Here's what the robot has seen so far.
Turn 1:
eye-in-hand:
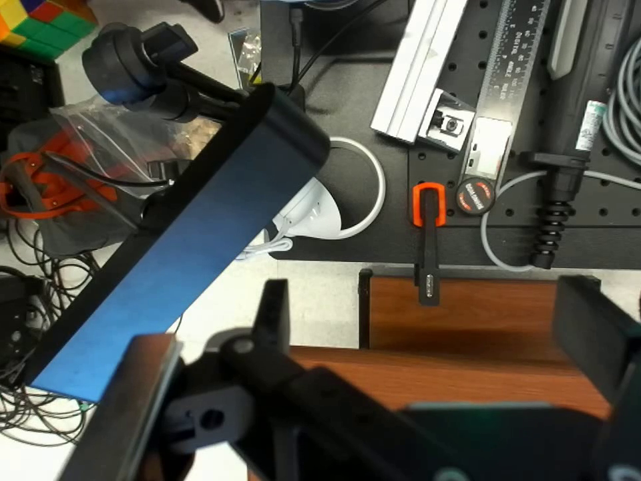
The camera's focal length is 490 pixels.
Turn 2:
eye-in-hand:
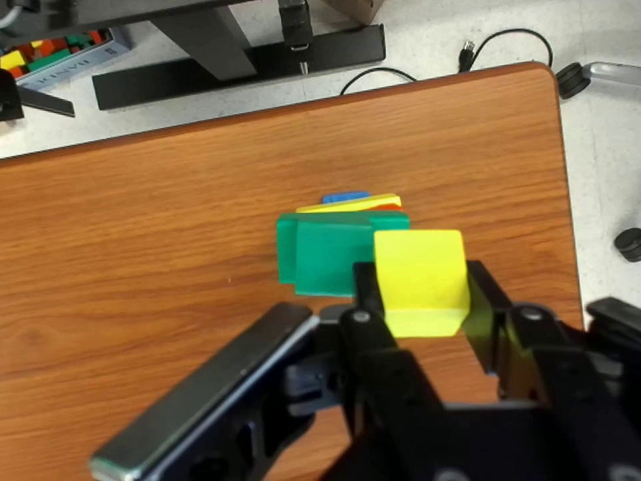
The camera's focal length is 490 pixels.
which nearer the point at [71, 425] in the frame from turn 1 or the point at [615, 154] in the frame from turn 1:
point at [615, 154] in the frame from turn 1
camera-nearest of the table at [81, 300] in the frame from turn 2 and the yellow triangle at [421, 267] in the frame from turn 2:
yellow triangle
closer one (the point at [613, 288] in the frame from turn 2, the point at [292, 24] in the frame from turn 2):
point at [292, 24] in the frame from turn 2
